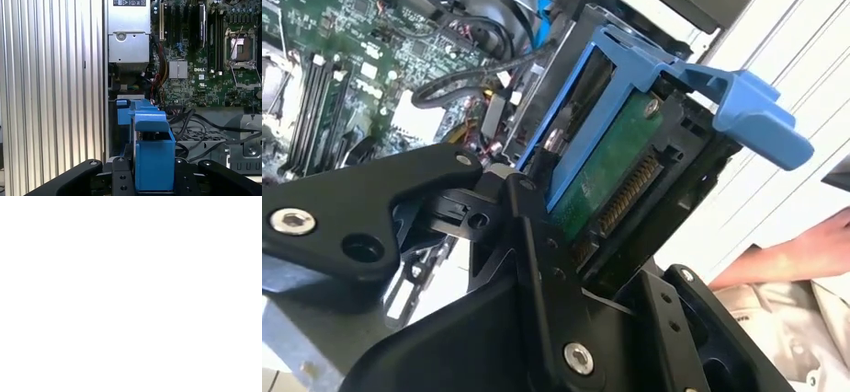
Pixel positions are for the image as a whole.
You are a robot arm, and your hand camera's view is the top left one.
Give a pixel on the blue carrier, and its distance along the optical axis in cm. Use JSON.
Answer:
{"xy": [151, 163], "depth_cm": 9.6}

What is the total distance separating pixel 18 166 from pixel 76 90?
240 mm

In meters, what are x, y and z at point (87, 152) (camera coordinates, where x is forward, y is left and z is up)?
(0.410, 0.110, -0.132)

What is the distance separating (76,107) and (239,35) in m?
0.44

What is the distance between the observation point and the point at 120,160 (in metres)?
0.11

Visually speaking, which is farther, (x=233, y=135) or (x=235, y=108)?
(x=235, y=108)

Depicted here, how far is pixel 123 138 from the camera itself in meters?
0.36

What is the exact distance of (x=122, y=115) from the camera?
261 millimetres

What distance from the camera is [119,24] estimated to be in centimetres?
24.4

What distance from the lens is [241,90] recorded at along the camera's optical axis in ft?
1.32

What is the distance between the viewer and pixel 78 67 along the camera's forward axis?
404 mm

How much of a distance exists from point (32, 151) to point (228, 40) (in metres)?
0.56

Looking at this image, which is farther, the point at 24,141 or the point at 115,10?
the point at 24,141

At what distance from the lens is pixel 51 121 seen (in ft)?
1.31

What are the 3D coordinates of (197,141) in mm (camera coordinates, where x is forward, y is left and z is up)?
(324, -134, -84)

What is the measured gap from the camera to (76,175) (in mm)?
91

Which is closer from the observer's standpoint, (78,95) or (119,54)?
(119,54)

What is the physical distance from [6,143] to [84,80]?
0.25 meters
